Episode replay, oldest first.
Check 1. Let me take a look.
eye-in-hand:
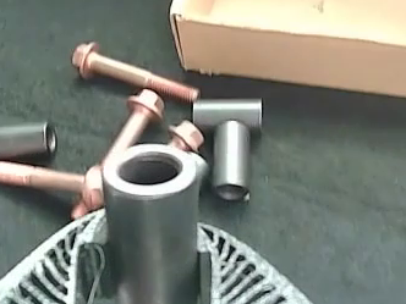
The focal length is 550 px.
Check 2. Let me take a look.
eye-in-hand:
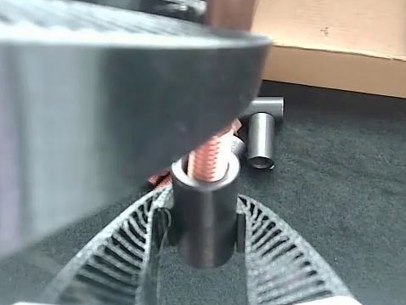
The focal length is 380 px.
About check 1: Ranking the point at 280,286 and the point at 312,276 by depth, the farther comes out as the point at 312,276.
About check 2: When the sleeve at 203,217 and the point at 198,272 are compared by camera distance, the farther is the point at 198,272.
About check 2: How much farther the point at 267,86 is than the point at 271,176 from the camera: four centimetres.
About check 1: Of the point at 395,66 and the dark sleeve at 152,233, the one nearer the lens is the dark sleeve at 152,233.
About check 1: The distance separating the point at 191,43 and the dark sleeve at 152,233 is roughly twenty centimetres.
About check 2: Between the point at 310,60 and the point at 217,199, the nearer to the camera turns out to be the point at 217,199.
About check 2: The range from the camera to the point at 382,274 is twenty-one centimetres.
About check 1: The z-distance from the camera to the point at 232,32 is twenty-eight centimetres.
